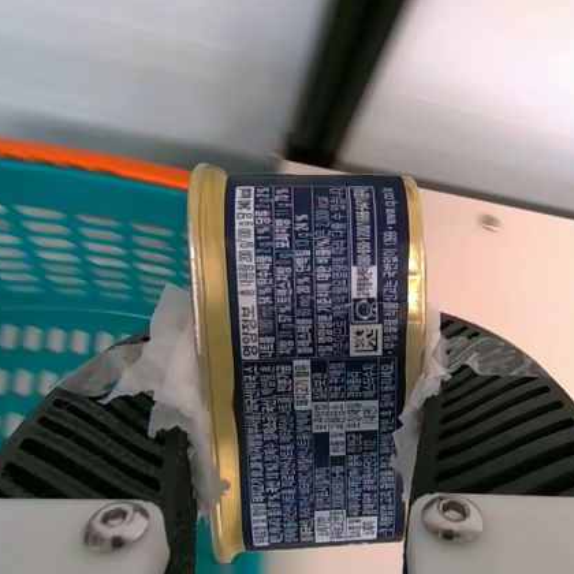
More than 0.02 m wide: is that true of the small can? Reply YES or NO.
=> YES
Tell me how long the small can is, end to end.
=> 0.079 m
From the camera, how far is the small can?
=> 0.104 m
